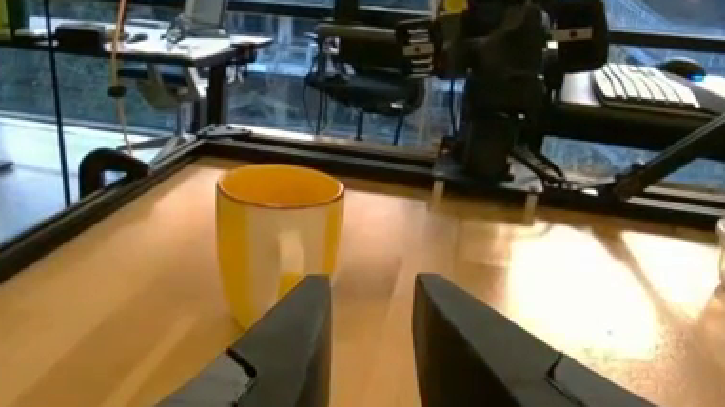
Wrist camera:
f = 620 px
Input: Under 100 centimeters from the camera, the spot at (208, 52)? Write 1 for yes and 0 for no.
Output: 0
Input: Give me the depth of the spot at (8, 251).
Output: Approx. 46.3 centimeters
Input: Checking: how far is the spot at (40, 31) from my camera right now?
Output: Approx. 212.8 centimeters
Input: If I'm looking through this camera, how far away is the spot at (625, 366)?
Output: Approx. 45.0 centimeters
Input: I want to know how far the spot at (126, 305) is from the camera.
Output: Approx. 44.0 centimeters
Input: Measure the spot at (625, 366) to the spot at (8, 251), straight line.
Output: Approx. 46.9 centimeters
